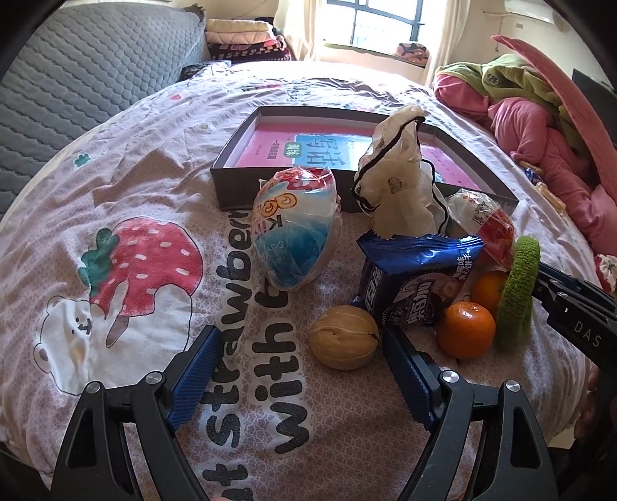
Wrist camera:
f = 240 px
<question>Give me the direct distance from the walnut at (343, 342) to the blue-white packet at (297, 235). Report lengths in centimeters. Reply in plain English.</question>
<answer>The walnut at (343, 342) and the blue-white packet at (297, 235) are 5.2 centimetres apart.</answer>
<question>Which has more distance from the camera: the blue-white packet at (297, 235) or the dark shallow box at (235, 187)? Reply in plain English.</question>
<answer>Of the dark shallow box at (235, 187) and the blue-white packet at (297, 235), the one farther from the camera is the dark shallow box.</answer>
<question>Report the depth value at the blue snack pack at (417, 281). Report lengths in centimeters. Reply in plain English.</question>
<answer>The distance between the lens and the blue snack pack at (417, 281) is 9.6 centimetres.</answer>
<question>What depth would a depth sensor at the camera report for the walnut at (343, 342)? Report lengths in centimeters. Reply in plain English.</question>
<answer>Judging by eye, the walnut at (343, 342) is 10.1 centimetres from the camera.</answer>
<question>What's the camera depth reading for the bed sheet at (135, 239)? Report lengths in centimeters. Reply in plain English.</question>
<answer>Judging by eye, the bed sheet at (135, 239) is 14.1 centimetres from the camera.</answer>
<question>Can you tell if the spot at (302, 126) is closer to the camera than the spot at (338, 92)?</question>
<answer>yes</answer>
